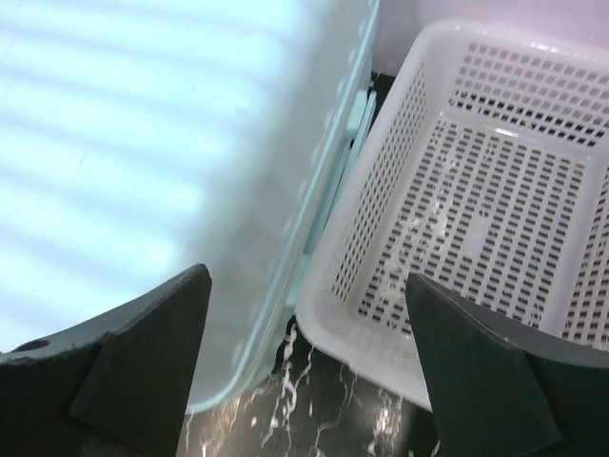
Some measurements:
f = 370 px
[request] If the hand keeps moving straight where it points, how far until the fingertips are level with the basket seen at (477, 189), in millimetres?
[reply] about 224mm
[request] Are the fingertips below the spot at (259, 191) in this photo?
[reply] yes
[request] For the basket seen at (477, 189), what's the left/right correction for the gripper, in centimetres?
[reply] right: 19.3cm
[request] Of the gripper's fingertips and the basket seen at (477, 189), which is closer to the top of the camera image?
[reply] the basket seen at (477, 189)
